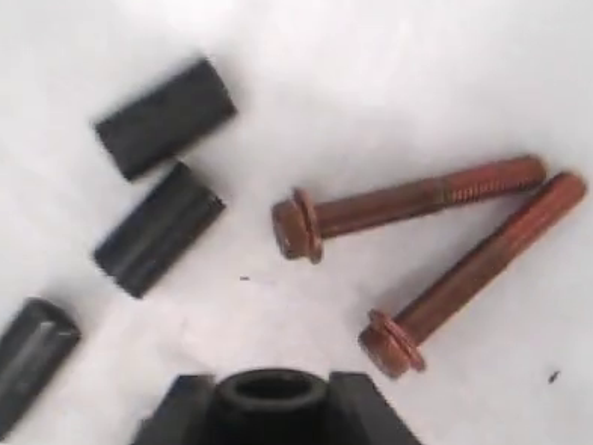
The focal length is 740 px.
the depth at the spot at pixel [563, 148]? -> The z-distance from the camera to the spot at pixel [563, 148] is 8.2 inches.
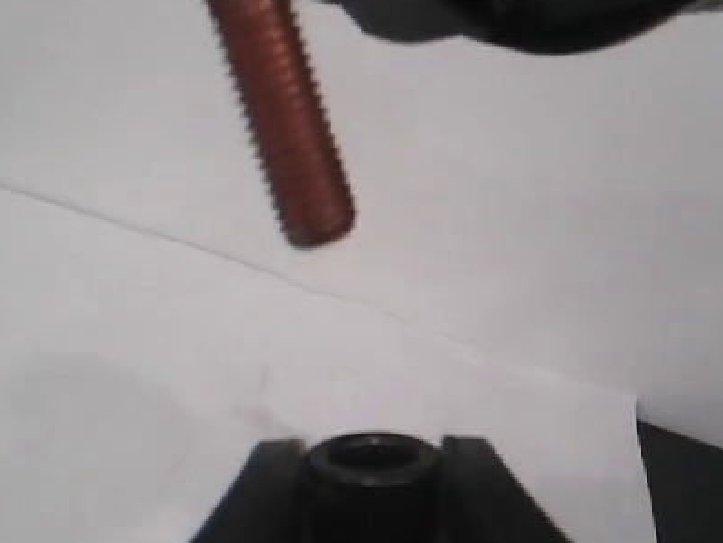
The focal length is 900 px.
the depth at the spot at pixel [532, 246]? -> The z-distance from the camera to the spot at pixel [532, 246] is 25.5 inches.
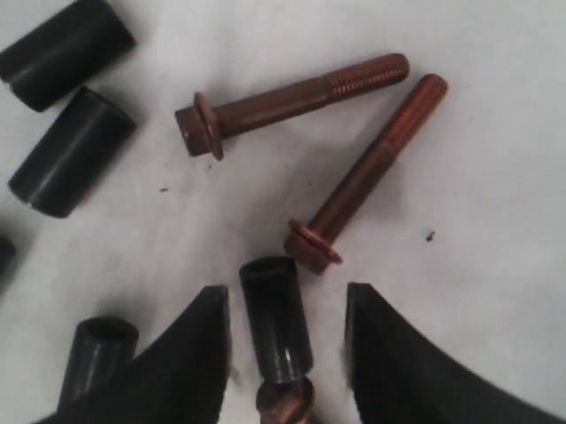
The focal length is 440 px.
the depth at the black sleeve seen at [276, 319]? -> The z-distance from the camera to the black sleeve seen at [276, 319] is 5.0 inches.
